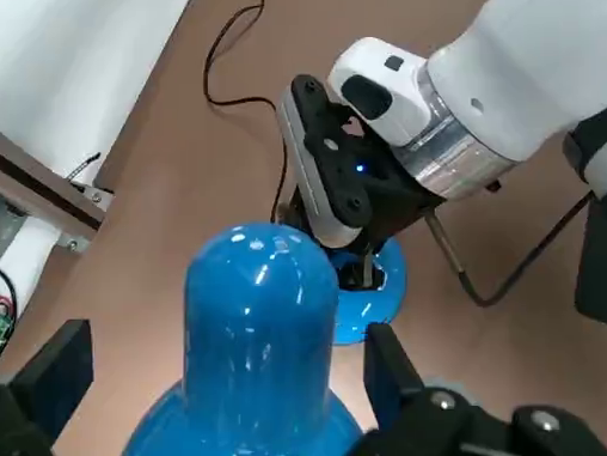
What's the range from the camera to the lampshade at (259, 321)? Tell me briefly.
I'd estimate 5.4 inches.
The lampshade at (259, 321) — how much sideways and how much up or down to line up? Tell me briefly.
0.4 inches right and 0.4 inches up to line up with the lampshade at (259, 321).
